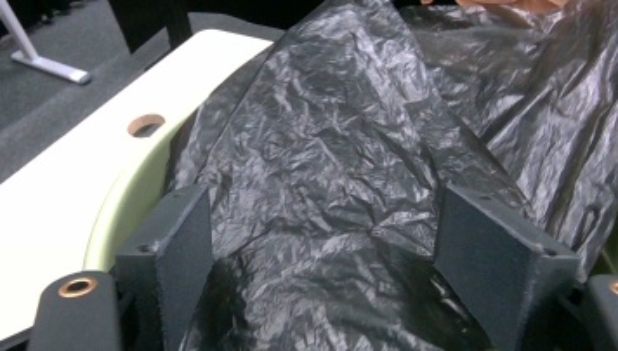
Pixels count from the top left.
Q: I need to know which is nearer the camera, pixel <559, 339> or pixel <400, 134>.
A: pixel <559, 339>
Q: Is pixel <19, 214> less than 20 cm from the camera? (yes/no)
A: no
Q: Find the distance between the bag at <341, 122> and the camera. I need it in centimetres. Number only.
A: 17.4
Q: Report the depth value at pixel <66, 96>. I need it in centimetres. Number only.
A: 165.4
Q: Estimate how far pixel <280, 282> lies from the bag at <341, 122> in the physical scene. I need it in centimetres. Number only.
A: 8.2
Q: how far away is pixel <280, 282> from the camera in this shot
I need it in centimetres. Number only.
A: 12.4
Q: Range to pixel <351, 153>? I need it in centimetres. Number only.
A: 16.5
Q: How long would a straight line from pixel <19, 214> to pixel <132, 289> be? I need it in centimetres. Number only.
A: 42.1
